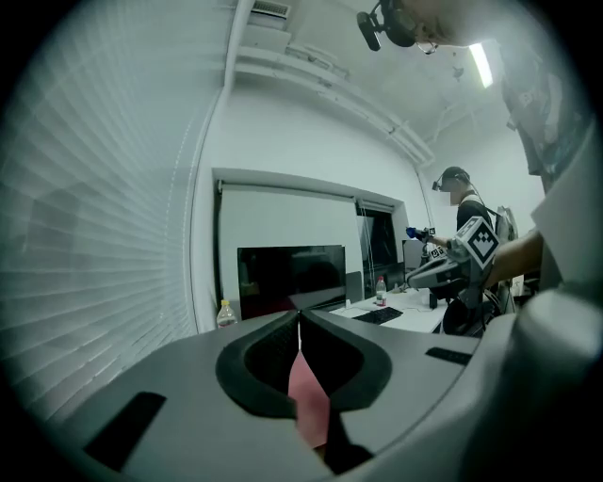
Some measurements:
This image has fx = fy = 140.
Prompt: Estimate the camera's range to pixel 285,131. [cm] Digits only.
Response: 95.4

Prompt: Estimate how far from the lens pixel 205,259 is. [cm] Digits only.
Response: 67.0

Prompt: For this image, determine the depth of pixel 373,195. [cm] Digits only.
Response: 132.7

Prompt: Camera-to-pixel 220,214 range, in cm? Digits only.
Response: 84.2

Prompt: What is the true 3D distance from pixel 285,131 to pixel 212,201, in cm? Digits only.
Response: 77.6

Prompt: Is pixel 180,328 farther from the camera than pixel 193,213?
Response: no

